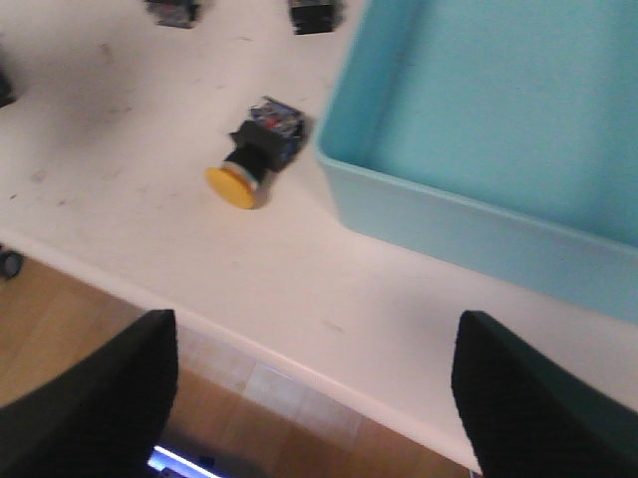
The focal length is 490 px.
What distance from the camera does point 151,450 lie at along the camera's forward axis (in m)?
0.101

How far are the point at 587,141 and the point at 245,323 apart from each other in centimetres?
26.3

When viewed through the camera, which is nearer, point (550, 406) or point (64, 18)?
point (550, 406)

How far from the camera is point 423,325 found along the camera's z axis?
1.001ft

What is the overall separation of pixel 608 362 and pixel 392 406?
5.10 inches

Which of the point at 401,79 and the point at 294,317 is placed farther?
the point at 401,79

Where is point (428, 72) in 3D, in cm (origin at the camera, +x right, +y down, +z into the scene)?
(8.6, -11.9, 37.6)

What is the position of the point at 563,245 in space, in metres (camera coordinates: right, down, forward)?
(0.116, 0.008, 0.231)

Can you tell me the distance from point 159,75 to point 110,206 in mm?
118

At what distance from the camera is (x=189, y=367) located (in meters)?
1.049

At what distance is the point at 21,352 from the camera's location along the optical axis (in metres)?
1.015

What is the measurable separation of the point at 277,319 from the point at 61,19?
0.324m

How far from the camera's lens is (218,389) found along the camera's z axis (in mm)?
1029

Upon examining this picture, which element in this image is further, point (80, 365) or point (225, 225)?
point (225, 225)

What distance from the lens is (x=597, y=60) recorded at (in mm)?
370

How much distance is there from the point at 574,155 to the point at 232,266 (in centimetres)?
24.5

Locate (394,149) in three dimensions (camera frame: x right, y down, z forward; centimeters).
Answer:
(5.6, -5.6, 35.3)

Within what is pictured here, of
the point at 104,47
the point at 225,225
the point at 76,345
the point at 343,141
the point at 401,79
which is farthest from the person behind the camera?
the point at 76,345

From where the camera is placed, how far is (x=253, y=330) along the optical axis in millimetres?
309

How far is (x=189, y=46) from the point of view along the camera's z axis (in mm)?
405

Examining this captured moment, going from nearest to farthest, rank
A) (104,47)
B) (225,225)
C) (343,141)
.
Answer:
(343,141), (225,225), (104,47)

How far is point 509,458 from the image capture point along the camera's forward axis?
0.296 ft

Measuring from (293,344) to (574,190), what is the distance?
0.211m
